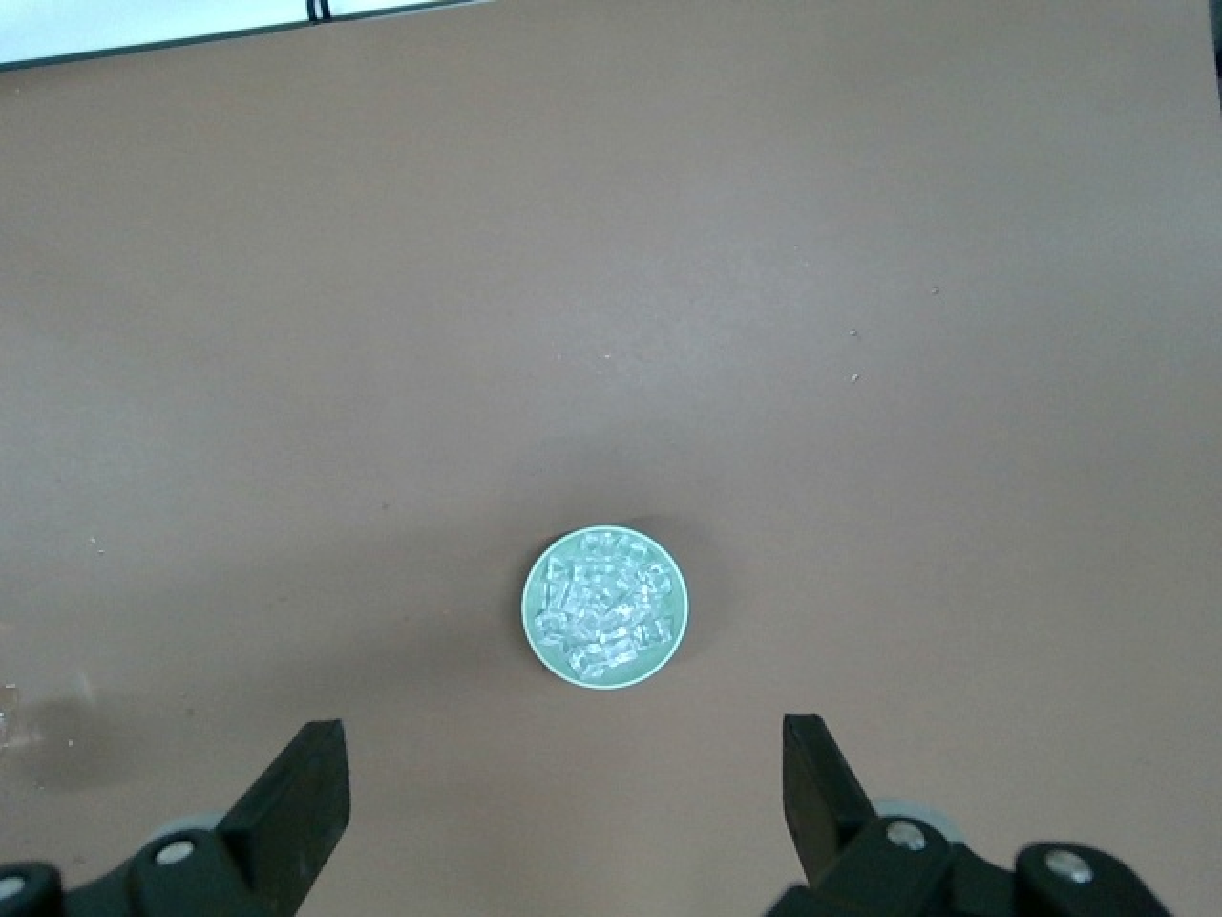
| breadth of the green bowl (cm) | 13.5 |
